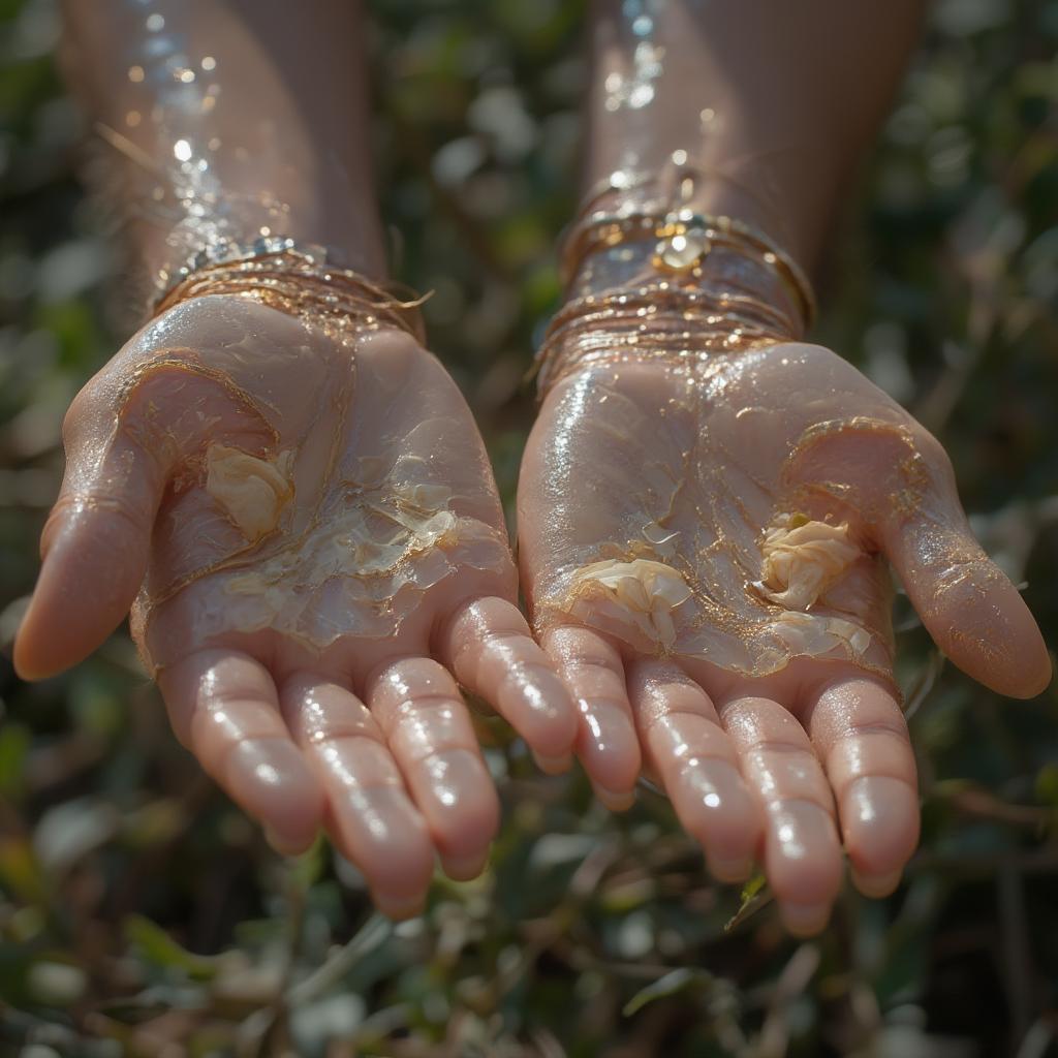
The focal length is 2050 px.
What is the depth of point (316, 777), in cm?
42.2
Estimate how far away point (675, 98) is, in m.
0.605
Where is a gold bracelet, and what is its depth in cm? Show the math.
Location: (300, 290)
Edge pixels: (181, 269), (417, 311)
Apparent size = √((417 - 181)² + (311 - 269)²) = 240 px
Actual size ≈ 6.3 cm
Depth = focal length × actual size / apparent size = 2050 × 6.3 / 240 = 53.8 cm
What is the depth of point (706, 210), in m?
0.579
